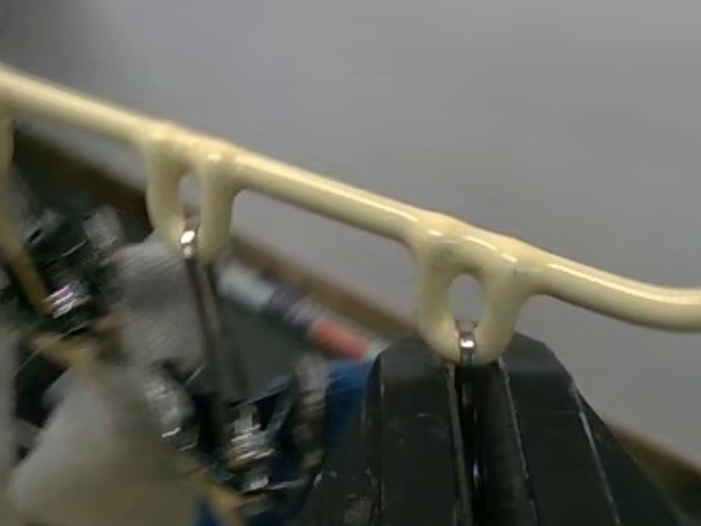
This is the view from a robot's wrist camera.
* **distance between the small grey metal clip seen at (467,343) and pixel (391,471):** 0.9 in.
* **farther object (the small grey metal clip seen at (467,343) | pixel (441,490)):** The small grey metal clip seen at (467,343).
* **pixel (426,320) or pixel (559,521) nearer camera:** Pixel (559,521).
